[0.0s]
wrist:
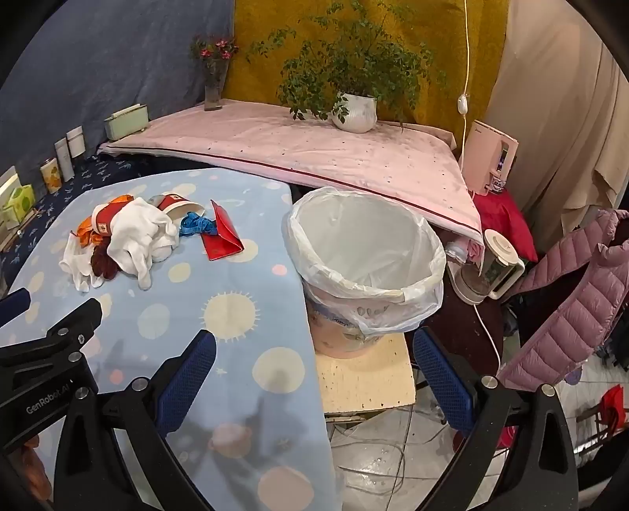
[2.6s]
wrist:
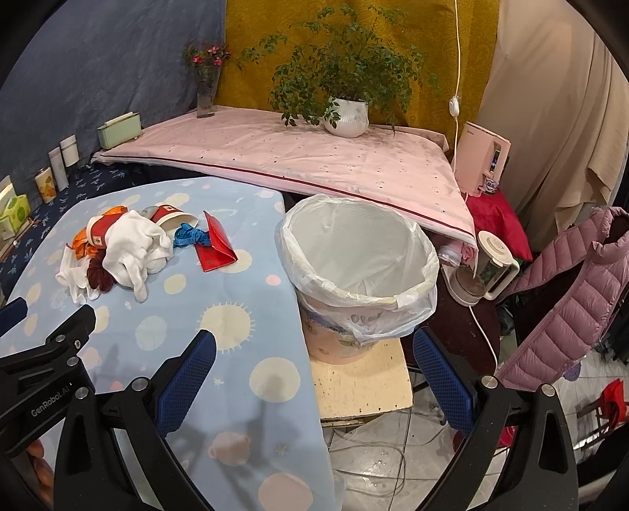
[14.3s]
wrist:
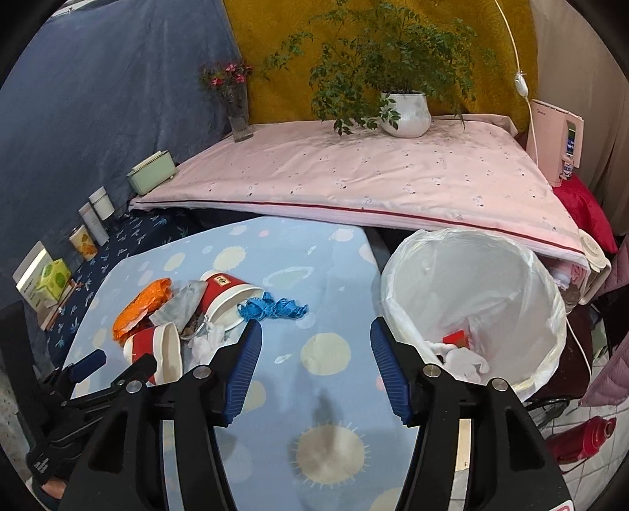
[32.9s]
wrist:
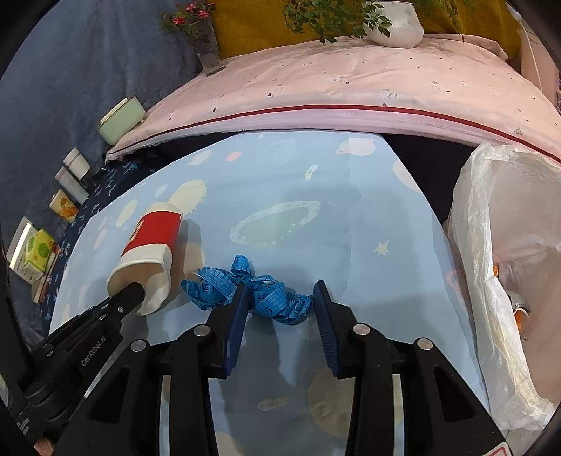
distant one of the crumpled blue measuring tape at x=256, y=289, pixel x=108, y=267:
Pixel x=108, y=267
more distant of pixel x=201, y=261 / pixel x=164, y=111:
Pixel x=164, y=111
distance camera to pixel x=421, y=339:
6.4 cm
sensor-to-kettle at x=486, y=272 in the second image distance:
62.1 cm
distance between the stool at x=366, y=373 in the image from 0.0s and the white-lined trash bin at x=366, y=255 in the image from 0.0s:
25.4 cm
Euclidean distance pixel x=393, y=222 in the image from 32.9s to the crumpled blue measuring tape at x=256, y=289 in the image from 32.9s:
9.9 cm
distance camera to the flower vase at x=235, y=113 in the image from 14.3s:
93.8 cm
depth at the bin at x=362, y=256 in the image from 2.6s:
52.3 cm
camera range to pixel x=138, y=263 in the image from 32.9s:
12.3 cm
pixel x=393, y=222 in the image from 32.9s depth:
13.2 cm
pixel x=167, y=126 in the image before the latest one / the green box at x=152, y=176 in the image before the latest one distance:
31.3 cm
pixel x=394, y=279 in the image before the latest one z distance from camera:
26.4 cm
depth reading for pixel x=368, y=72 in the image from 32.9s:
22.0 cm
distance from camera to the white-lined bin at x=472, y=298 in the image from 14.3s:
37.0 cm
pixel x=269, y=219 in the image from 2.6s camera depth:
41.4 cm
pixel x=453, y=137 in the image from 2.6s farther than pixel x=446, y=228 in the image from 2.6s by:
34.7 cm
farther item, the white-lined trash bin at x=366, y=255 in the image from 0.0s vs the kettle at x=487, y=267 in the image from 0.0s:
The kettle
